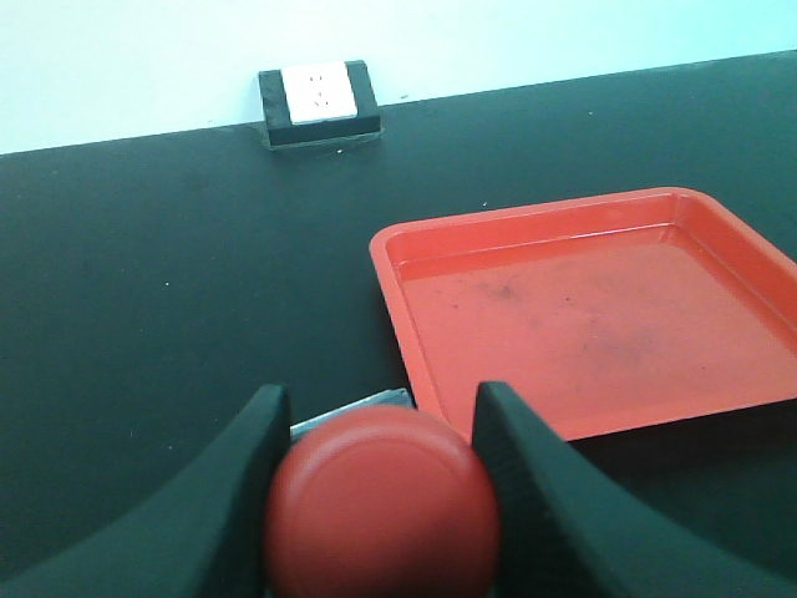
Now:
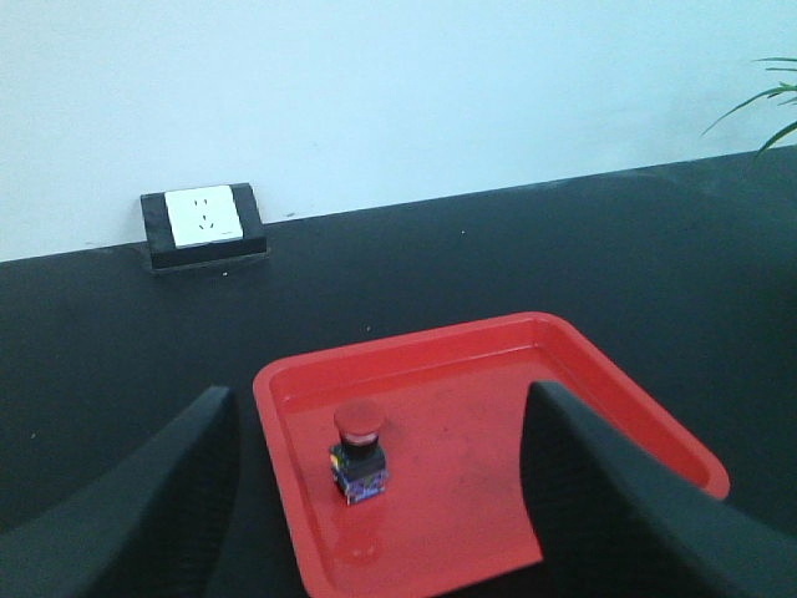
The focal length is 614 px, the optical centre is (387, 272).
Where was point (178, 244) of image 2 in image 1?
[295, 121]
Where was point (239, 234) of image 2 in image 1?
[353, 112]
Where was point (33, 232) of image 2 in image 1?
[159, 108]
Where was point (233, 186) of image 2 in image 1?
[348, 63]
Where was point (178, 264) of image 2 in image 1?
[295, 142]
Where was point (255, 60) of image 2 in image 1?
out of view
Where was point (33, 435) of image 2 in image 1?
[166, 283]
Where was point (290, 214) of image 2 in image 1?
[404, 96]
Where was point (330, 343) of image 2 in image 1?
[446, 216]
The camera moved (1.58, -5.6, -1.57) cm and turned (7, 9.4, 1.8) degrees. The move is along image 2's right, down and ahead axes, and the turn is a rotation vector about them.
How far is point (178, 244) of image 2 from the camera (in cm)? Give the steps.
Match in image 1: (295, 121)
Lens distortion: small
With the camera's turn undone = (295, 121) rotated by (-7, -9.4, -1.8) degrees = (188, 199)
Disparity in y = 199 - 244 = -45 px
Pixels from centre = 199 - 272 = -73 px
Depth = (focal length * move down - pixels from centre * move ahead) / disparity = (614 * (-5.6) - (-73) * (-1.57)) / (-45) = (-3438.4 - 114.61) / (-45) = -3553.01 / (-45) = 79.0 cm
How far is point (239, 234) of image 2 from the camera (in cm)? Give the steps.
Match in image 1: (353, 112)
Lens distortion: small
With the camera's turn undone = (353, 112) rotated by (-7, -9.4, -1.8) degrees = (248, 190)
Disparity in y = 190 - 234 = -44 px
Pixels from centre = 190 - 272 = -82 px
Depth = (focal length * move down - pixels from centre * move ahead) / disparity = (614 * (-5.6) - (-82) * (-1.57)) / (-44) = (-3438.4 - 128.74) / (-44) = -3567.14 / (-44) = 81.1 cm
